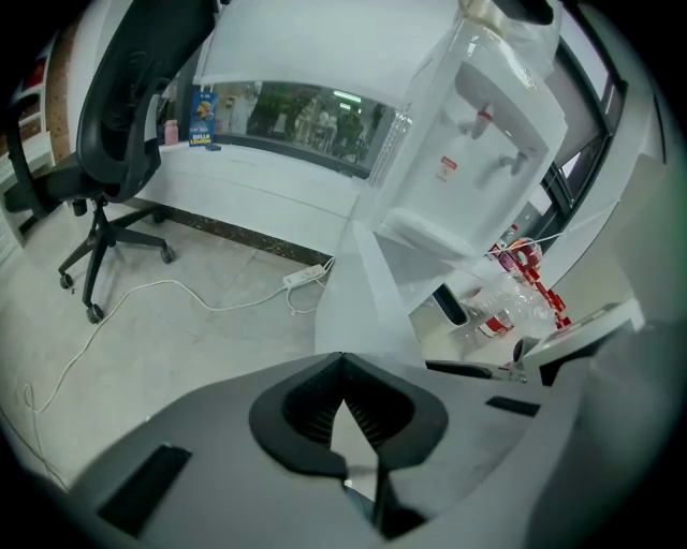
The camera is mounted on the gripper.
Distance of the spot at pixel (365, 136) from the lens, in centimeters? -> 67.1 centimeters
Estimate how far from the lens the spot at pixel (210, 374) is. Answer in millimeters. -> 339 millimeters
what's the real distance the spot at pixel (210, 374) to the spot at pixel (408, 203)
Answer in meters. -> 0.657 meters
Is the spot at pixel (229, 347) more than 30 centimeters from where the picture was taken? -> yes
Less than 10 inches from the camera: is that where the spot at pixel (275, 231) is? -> no
